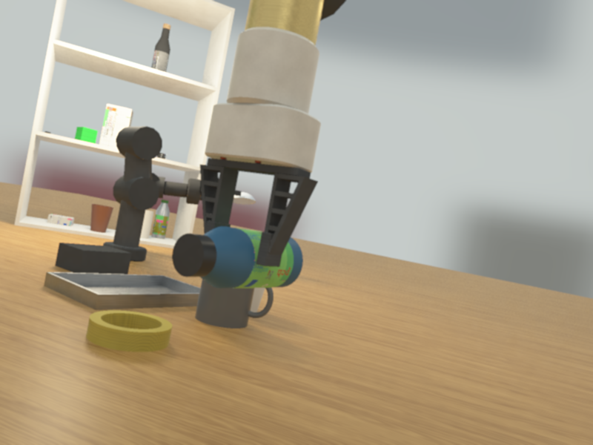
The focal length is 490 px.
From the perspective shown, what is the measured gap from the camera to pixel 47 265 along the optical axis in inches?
40.62

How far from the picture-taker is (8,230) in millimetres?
1487

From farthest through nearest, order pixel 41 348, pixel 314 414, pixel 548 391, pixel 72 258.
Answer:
pixel 72 258, pixel 548 391, pixel 41 348, pixel 314 414

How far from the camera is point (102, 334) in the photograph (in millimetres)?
587

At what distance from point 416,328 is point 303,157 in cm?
86.8

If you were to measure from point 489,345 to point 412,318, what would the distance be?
0.717 ft

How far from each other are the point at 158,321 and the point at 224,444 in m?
0.293

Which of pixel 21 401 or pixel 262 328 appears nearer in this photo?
pixel 21 401

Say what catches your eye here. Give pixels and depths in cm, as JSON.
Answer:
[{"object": "bottle", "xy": [233, 259], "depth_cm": 35.1}, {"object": "bowl", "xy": [244, 199], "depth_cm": 165.2}, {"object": "tray", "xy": [123, 287], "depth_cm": 94.4}]

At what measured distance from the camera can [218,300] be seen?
0.790m

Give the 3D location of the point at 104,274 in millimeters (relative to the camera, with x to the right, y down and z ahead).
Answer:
(-360, 98, 926)

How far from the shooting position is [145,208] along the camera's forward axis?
1.342 metres

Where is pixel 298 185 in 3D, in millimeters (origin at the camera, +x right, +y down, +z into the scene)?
(1, -26, 353)

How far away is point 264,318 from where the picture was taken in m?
0.920

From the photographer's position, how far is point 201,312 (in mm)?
801

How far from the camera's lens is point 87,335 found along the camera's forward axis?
0.606m

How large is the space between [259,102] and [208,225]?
0.346ft

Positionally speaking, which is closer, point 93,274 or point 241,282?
point 241,282
